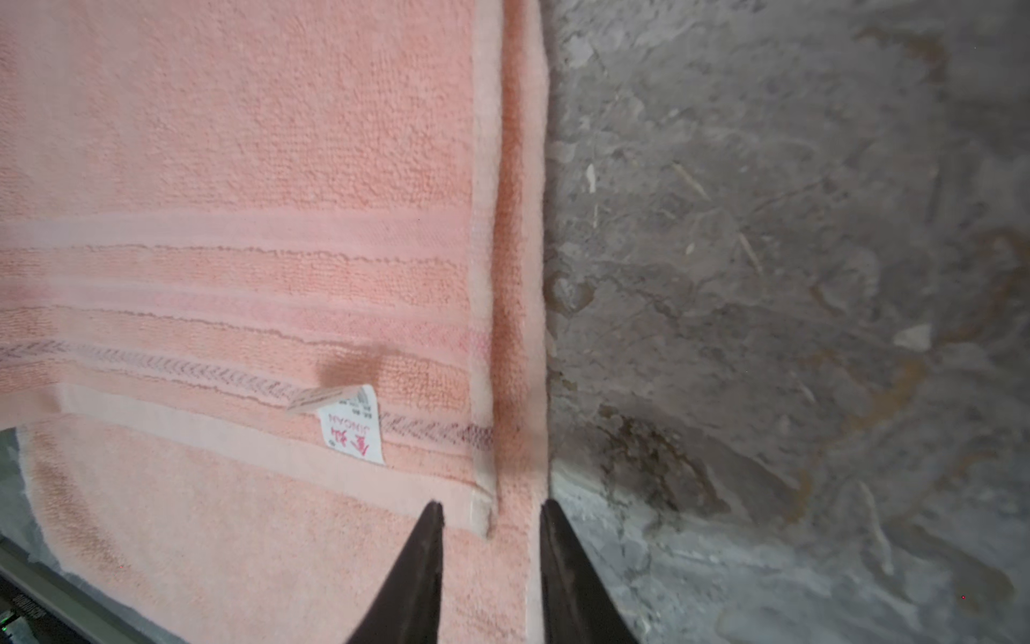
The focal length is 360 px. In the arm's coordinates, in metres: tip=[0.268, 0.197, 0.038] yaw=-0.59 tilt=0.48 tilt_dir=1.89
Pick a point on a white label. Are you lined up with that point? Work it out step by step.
White label: pixel (348, 419)
Going straight down, the gripper lands at: (515, 470)
Offset right in the image: about -0.061 m
Offset up in the image: about 0.010 m
Image right, in the arm's axes = (cos(yaw), sin(yaw)) = (cos(-0.59), sin(-0.59)) = (0.831, -0.556)
Image up, in the arm's axes = (-sin(yaw), cos(yaw)) = (0.556, 0.831)
Move = offset right * image right + offset up * image up = -0.061 * (0.831, -0.556) + 0.010 * (0.556, 0.831) = (-0.045, 0.042) m
Target = tip + move = (0.268, 0.197) + (-0.045, 0.042) = (0.223, 0.239) m
Length of the move = sqrt((-0.045)^2 + 0.042^2) = 0.062 m
Lined up (within 0.02 m)? 0.062 >= 0.02, so no
